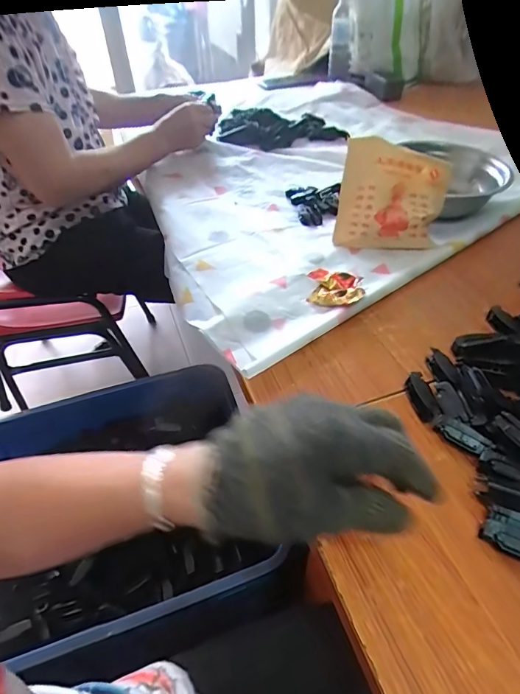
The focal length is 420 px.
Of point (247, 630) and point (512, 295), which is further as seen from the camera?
point (512, 295)

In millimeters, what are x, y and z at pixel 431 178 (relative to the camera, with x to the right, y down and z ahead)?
(231, -226, 566)

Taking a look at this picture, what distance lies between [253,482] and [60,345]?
1184 mm

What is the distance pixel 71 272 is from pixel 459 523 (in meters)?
0.827

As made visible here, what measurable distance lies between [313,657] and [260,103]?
1.213m

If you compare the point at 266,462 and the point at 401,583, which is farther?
the point at 401,583

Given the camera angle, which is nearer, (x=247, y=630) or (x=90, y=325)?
(x=247, y=630)

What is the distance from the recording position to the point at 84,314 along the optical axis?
0.925 metres

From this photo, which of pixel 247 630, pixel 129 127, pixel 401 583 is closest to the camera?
pixel 401 583

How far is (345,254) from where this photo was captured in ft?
1.950

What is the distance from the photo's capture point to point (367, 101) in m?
1.055

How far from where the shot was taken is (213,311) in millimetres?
517

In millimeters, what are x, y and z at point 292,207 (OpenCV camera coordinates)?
(54, -229, 692)

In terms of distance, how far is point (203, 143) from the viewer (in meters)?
0.873

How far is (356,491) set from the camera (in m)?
0.246

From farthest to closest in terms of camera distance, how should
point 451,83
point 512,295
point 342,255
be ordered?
point 451,83
point 342,255
point 512,295

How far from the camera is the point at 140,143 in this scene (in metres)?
0.765

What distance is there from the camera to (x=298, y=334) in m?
0.466

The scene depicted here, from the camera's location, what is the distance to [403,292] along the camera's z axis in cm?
53.0

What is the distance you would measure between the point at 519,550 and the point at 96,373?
1.144m

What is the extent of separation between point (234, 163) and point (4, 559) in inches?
29.04

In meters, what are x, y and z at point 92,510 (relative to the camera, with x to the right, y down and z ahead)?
(-0.120, 0.117, 0.303)

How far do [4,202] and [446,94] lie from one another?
1088 mm
